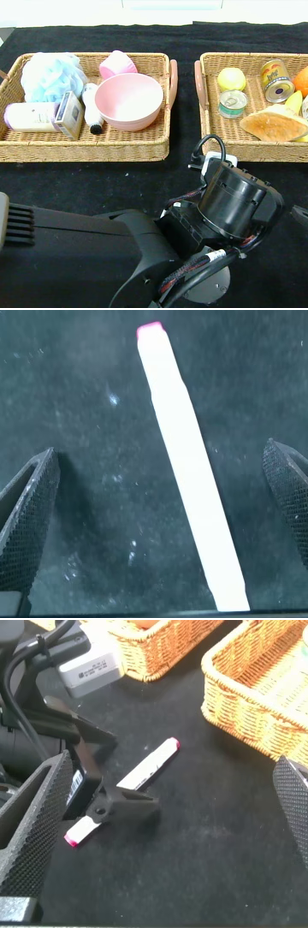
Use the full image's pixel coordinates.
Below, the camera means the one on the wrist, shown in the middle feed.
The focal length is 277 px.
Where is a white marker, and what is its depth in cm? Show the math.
Location: (188, 472)
Endpoints: (173, 474), (209, 463)
Span in pixels = sqrt((209 - 173)^2 + (474 - 463)^2) = 38 px
Physical span ≈ 1.7 cm
Distance from the camera = focal length * physical span / span in pixels = 277 * 1.7 / 38 = 12.4 cm
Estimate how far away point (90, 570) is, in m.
0.130
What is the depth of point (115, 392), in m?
0.130
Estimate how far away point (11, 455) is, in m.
0.127
